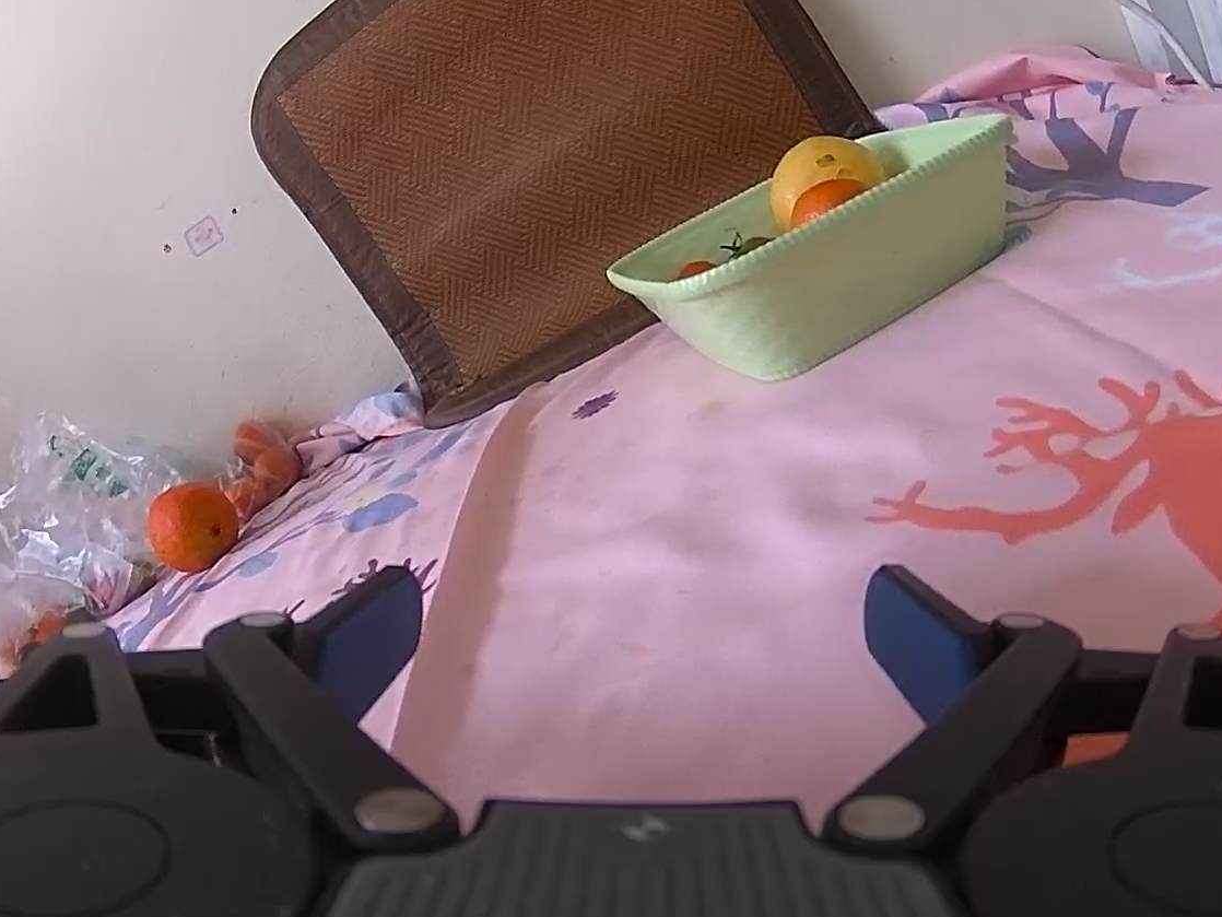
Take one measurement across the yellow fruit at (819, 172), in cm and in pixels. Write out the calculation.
Real span ≈ 5.9 cm
Opposite edges: (769, 198), (867, 148)
Span in pixels = √((867 − 769)² + (198 − 148)²) = 110 px
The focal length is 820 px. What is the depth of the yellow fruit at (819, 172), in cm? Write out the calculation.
Distance from the camera = focal length × real span / span in pixels = 820 × 5.9 / 110 = 44.0 cm
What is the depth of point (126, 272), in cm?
62.1
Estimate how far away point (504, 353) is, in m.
0.610
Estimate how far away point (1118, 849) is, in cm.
4.5
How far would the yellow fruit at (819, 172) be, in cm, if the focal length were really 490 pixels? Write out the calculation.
Distance from the camera = focal length × real span / span in pixels = 490 × 5.9 / 110 = 26.3 cm
